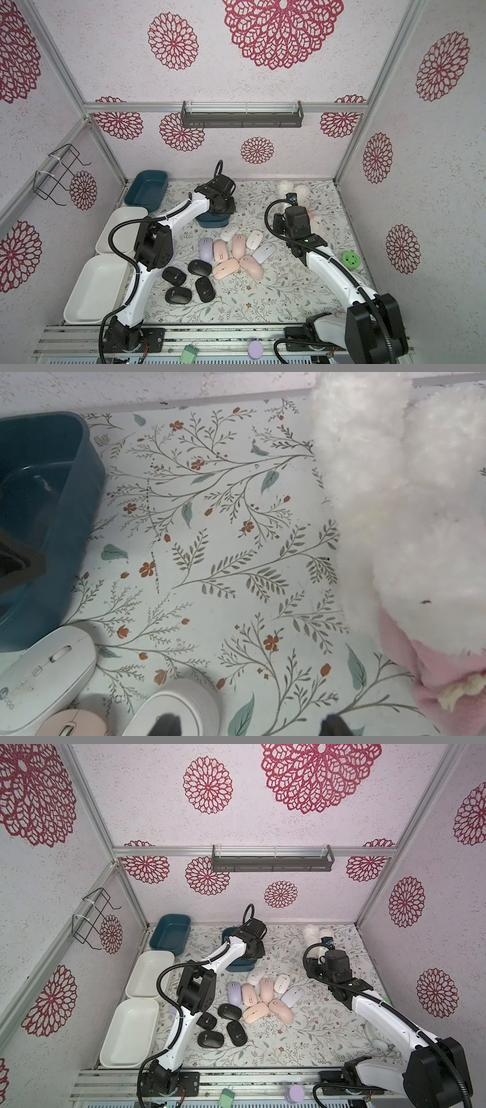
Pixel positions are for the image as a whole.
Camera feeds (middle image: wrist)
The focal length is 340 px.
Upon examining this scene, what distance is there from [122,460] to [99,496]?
0.203ft

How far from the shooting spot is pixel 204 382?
48.2 centimetres

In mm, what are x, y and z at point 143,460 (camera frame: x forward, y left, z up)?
(421, 124, 110)

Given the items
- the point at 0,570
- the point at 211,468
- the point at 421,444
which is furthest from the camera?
the point at 211,468

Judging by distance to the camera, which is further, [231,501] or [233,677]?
[231,501]

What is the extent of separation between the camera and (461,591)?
13.2 cm

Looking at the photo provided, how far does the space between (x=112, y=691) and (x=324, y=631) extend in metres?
0.187

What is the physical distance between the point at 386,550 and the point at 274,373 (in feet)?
1.289

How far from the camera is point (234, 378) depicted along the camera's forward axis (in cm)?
47.3

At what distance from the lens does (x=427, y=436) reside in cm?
27.3

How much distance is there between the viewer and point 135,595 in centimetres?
33.2

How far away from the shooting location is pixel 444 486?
261 millimetres

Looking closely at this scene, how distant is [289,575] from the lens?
0.317 metres

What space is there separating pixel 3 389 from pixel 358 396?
1.809ft

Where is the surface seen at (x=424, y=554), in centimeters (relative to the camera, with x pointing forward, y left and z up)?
(13.4, -7.3, 0.0)

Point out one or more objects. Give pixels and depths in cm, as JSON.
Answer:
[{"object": "white mouse", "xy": [194, 713], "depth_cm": 24.6}, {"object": "fluffy white plush toy", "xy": [436, 561], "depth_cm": 13.2}]

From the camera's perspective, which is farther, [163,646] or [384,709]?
[163,646]

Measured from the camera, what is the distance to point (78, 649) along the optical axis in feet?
0.964
